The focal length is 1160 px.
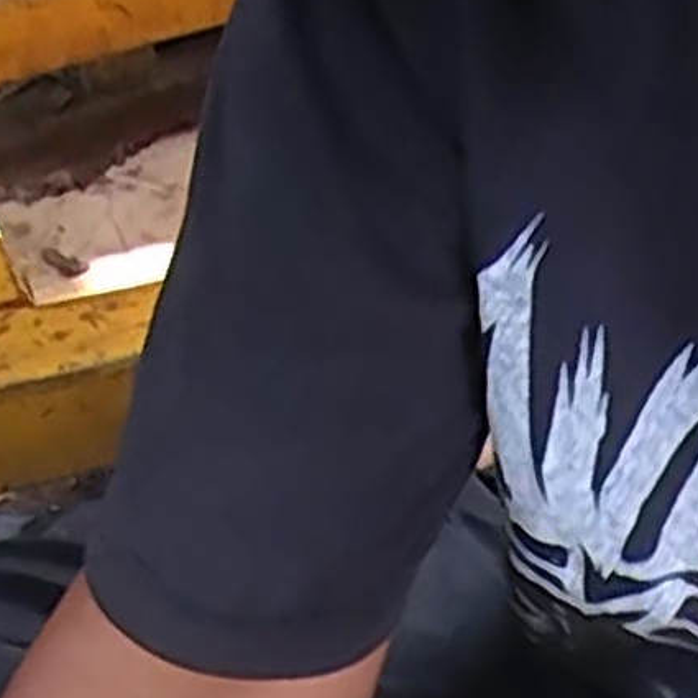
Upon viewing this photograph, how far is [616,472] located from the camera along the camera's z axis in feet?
0.93

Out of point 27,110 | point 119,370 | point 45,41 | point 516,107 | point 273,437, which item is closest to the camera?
point 516,107

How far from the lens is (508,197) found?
24.5 centimetres

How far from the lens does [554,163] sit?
24.4 cm

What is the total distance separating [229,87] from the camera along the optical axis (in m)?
0.27

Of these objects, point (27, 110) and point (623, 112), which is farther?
point (27, 110)

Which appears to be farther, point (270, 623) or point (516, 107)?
point (270, 623)

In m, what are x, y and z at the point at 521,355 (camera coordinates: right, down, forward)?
(0.039, 0.001, 0.264)

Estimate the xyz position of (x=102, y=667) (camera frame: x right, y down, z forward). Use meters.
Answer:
(-0.060, 0.078, 0.285)

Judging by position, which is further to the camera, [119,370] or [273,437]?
[119,370]

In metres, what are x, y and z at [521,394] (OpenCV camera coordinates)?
(0.039, 0.010, 0.270)

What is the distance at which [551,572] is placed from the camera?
1.040ft

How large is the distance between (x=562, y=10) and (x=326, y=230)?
0.07 m

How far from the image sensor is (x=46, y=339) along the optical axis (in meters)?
0.60

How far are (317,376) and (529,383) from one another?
4.9 centimetres

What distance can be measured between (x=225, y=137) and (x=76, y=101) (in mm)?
857

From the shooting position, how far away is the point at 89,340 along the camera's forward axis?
60.0 centimetres

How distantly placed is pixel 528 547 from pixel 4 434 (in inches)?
13.91

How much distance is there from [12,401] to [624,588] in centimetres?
36.5

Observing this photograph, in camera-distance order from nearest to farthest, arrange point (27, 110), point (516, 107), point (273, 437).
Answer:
point (516, 107) → point (273, 437) → point (27, 110)

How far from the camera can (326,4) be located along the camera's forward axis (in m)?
0.24

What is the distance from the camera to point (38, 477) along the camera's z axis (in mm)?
618

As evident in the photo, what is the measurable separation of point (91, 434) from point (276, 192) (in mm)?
377
